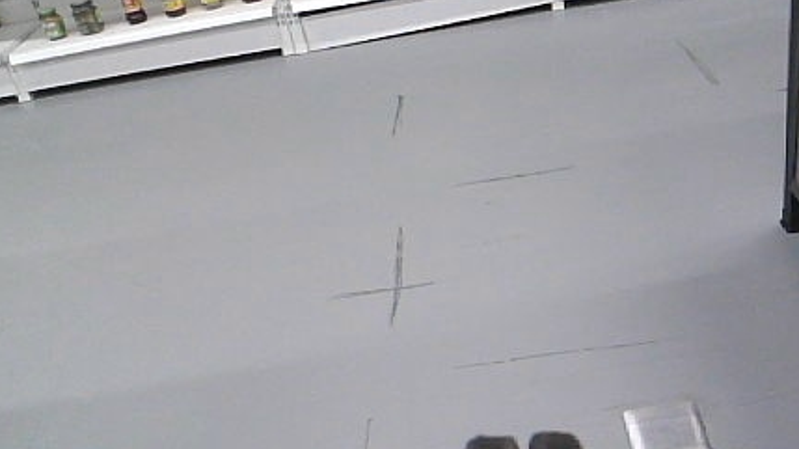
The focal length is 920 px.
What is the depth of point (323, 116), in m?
2.704
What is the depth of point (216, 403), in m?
1.647
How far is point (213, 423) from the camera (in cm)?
159.9
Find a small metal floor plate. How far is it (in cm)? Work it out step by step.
Location: (667, 431)
Endpoints: (628, 440), (705, 427)
Size in the image = √((705 - 628)² + (440 - 427)²) = 78 px
True size ≈ 12.1 cm
Distance from the camera = focal length · true size / size in the image = 920 · 12.1 / 78 = 142.7 cm
